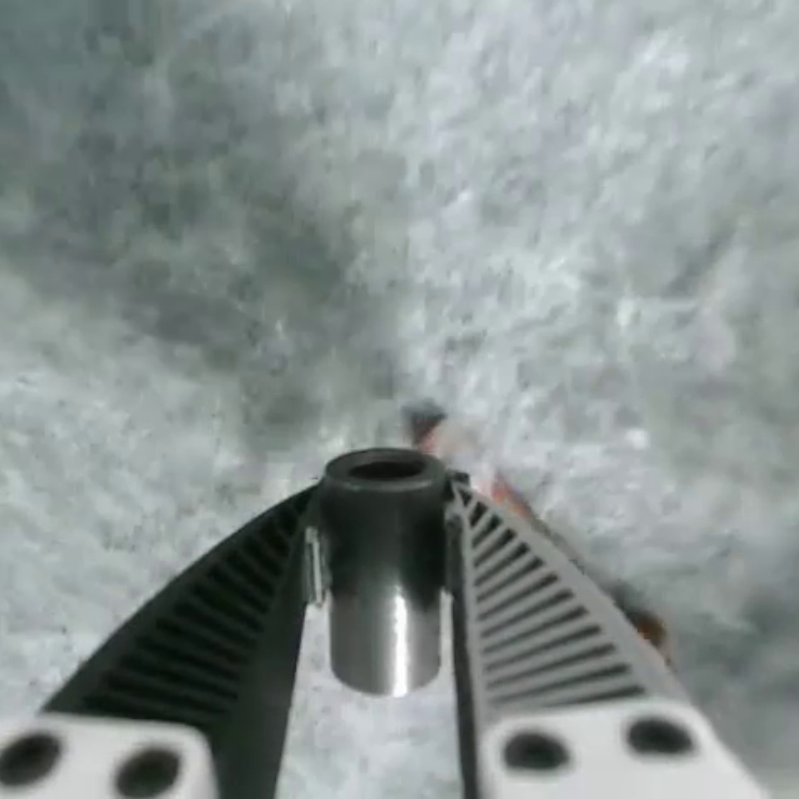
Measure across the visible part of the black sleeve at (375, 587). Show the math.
Actual span ≈ 3.8 cm
Edges: (373, 694), (378, 448)
Span in the image = √((378 − 373)² + (694 − 448)²) = 246 px
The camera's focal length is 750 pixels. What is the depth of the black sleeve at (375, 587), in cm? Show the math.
Distance from the camera = focal length × actual span ÷ span in the image = 750 × 3.8 ÷ 246 = 11.6 cm
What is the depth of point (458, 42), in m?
0.130
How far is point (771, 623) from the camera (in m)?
0.162
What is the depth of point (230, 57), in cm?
13.1
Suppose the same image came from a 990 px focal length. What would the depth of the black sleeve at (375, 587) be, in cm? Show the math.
Distance from the camera = focal length × actual span ÷ span in the image = 990 × 3.8 ÷ 246 = 15.3 cm
